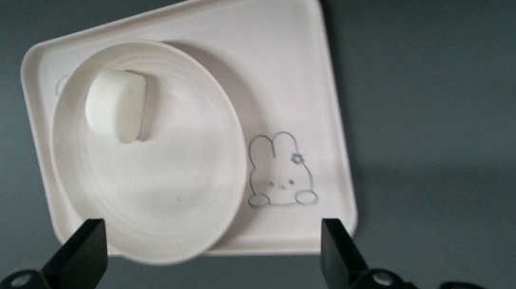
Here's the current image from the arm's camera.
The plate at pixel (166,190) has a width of 20 cm.
